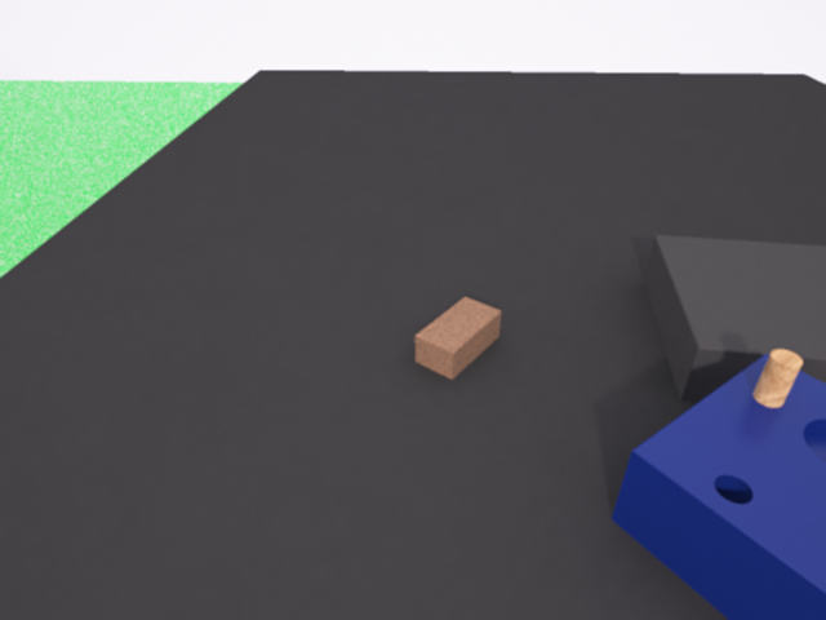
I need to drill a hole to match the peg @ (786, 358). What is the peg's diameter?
about 1.3 cm
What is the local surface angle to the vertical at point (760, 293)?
about 90 degrees
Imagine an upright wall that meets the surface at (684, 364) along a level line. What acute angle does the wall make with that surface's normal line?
about 90 degrees
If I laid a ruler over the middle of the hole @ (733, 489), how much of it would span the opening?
about 1.4 cm
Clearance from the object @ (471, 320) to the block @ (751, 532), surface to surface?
about 12.3 cm
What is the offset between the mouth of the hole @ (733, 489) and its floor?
about 1.3 cm
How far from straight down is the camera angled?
about 55 degrees
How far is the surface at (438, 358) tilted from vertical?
about 0 degrees
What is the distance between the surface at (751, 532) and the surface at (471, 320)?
about 19.7 cm
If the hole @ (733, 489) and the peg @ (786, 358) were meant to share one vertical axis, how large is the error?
about 6.7 cm
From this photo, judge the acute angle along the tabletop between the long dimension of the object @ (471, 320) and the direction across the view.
about 52 degrees
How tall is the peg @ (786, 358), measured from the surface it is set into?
about 2.5 cm
